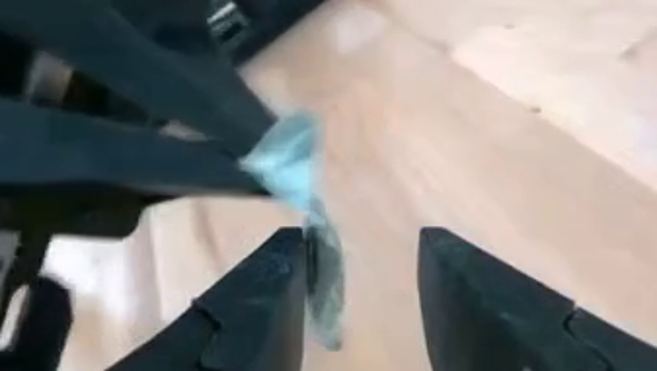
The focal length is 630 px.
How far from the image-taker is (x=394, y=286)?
291 mm

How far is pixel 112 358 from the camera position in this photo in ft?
1.239

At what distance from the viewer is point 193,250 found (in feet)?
1.335

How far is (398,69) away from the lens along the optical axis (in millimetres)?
417

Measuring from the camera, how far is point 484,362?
3.14 inches

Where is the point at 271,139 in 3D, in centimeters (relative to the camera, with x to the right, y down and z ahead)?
(-0.9, -0.7, 10.1)

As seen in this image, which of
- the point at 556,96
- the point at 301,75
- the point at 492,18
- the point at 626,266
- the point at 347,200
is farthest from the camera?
the point at 301,75

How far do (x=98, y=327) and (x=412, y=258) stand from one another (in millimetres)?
227

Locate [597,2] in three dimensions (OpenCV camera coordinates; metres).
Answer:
(0.147, -0.100, 0.346)

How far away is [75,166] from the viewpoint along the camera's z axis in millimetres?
114

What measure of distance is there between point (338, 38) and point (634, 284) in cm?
32.6

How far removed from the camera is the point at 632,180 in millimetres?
258

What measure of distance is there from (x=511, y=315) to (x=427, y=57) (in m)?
0.347

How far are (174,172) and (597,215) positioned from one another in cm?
20.0

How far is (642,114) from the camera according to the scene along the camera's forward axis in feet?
0.909

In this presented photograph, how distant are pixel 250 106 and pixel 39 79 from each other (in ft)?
0.191

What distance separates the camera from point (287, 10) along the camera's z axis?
0.563 m

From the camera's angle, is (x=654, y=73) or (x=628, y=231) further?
(x=654, y=73)

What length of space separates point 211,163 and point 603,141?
22.3cm

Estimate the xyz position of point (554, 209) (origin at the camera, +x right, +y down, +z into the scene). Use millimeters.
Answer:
(94, 10, 270)

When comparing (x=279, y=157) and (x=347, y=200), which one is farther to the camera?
(x=347, y=200)

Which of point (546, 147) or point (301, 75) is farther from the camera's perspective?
point (301, 75)

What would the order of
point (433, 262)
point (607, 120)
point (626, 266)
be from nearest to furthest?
point (433, 262) < point (626, 266) < point (607, 120)
